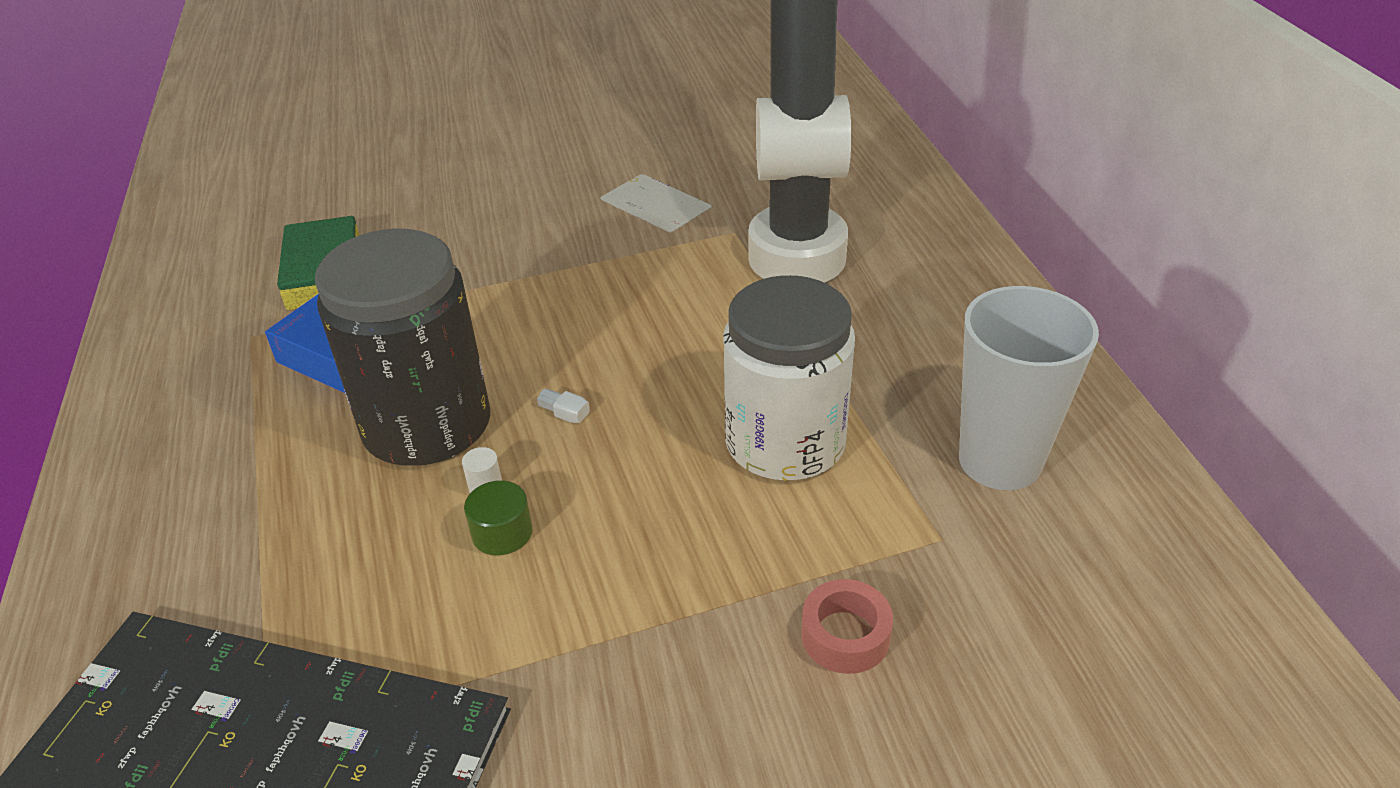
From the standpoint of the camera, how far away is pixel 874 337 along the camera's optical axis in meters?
0.78

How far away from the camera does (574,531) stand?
651 millimetres

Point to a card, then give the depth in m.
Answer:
(656, 203), 0.929 m

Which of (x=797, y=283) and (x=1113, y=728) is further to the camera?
(x=797, y=283)

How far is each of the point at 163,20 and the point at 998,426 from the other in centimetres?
306.5

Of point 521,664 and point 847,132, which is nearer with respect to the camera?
point 521,664

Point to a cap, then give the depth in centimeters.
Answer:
(480, 467), 65.9 centimeters

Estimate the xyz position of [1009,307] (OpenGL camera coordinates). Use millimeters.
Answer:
(187, 52, -646)

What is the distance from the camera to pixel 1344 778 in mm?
520

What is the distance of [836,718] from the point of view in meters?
0.55

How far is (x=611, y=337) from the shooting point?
2.597 feet

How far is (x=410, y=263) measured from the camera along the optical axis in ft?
2.09

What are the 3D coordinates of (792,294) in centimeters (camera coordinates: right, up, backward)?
(5.5, 6.0, -64.0)

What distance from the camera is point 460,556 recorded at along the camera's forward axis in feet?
2.10

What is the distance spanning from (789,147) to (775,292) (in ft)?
0.53

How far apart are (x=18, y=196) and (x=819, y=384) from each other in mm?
2290

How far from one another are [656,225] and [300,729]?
0.50 m

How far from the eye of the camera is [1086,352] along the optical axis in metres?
0.59
